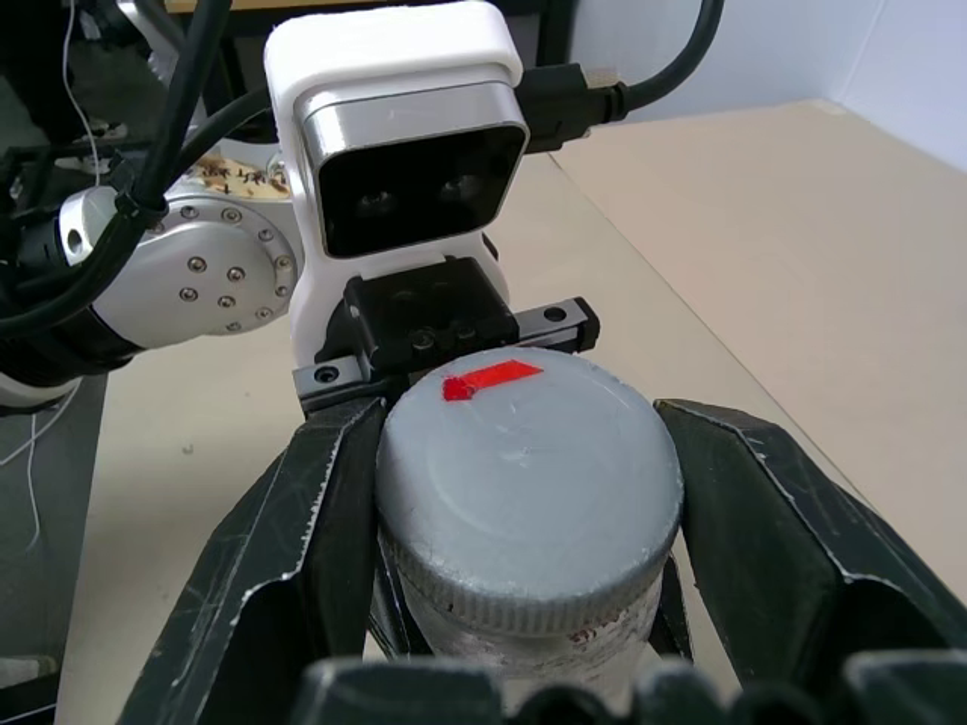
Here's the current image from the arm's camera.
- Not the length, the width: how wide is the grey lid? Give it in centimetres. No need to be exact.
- Roughly 5 cm.
